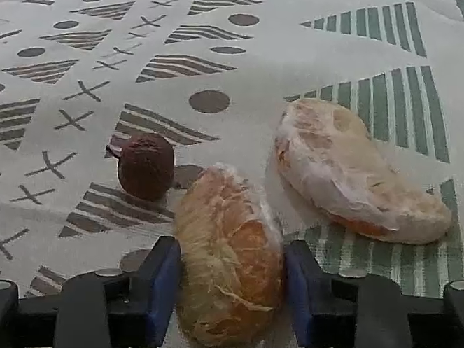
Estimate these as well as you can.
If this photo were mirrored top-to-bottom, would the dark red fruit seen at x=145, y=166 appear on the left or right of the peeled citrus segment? Left.
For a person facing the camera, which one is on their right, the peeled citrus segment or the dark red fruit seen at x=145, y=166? The dark red fruit.
